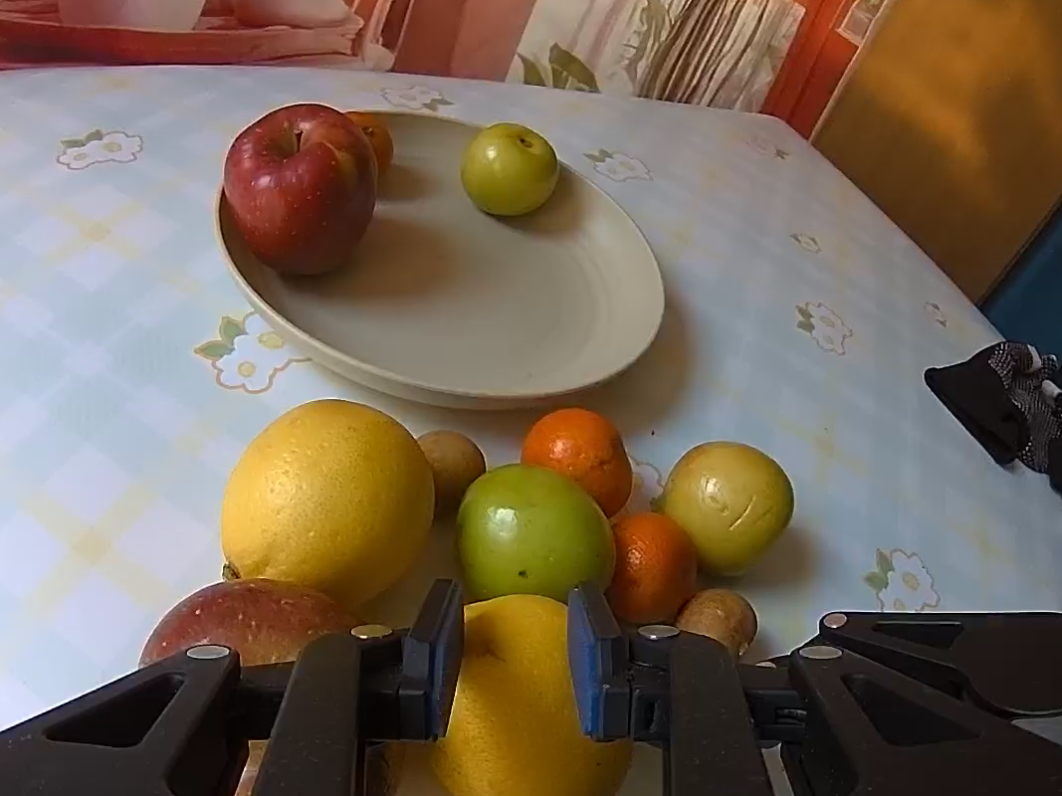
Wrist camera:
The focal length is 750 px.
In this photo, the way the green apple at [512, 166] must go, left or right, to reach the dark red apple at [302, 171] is left.
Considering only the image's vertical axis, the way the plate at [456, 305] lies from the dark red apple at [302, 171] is down.
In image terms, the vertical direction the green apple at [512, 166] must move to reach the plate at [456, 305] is down.
